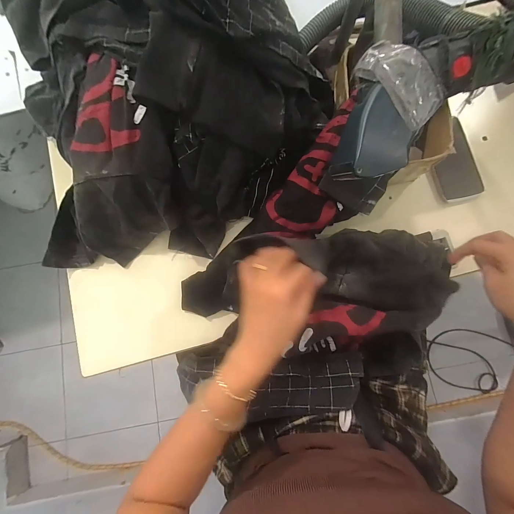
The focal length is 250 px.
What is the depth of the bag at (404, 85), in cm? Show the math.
Opposite edges: (368, 49), (436, 111)
True size ≈ 7.6 cm
Apparent size = √((436 − 368)² + (111 − 49)²) = 92 px
Distance from the camera = focal length × true size / apparent size = 250 × 7.6 / 92 = 20.7 cm
